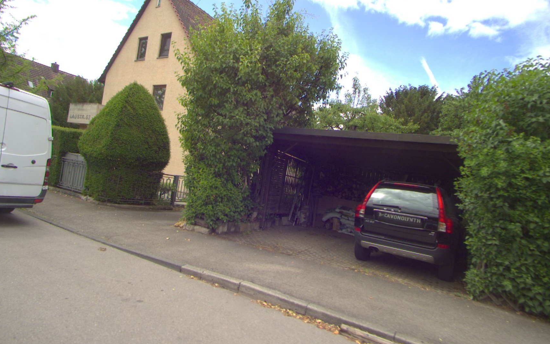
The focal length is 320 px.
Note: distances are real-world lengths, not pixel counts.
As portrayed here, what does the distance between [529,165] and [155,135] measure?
928 cm

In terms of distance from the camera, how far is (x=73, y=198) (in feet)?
31.9

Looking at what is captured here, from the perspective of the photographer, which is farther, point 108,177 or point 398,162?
point 108,177

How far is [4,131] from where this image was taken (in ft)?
19.2

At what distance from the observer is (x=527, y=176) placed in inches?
165

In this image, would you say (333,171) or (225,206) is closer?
(225,206)

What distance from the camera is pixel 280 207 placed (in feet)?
32.6

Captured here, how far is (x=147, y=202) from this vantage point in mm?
10684

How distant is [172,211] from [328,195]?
5536 mm

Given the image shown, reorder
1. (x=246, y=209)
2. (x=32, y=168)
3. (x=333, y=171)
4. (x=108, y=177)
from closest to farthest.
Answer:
(x=32, y=168), (x=246, y=209), (x=108, y=177), (x=333, y=171)

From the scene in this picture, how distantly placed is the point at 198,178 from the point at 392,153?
446 cm

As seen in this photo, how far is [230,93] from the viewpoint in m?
6.73

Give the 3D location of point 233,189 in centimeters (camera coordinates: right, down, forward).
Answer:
(-98, 41, 742)

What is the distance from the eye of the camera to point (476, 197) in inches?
203

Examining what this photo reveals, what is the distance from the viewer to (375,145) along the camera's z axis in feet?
22.2

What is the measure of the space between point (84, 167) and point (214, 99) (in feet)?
18.5

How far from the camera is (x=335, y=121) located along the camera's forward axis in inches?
453

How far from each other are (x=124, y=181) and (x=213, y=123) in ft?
13.5

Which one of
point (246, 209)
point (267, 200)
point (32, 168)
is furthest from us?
point (267, 200)

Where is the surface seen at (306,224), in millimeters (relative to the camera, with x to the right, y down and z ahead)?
(1077, 1755, 10888)

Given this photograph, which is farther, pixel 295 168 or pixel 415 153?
pixel 295 168

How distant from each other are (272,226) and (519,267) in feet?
20.1

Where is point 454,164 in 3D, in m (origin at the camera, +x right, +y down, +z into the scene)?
(4.09, -0.16, 7.34)
